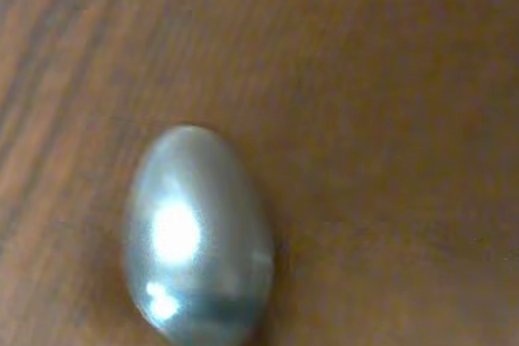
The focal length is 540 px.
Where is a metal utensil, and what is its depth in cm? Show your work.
Pixel: (197, 227)
Opposite edges: (141, 312), (261, 312)
Apparent size = 261 - 141 = 120 px
True size ≈ 2.7 cm
Distance = focal length * true size / apparent size = 540 * 2.7 / 120 = 12.2 cm
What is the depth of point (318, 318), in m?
0.126
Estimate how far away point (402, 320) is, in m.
0.129
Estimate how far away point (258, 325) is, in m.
0.124
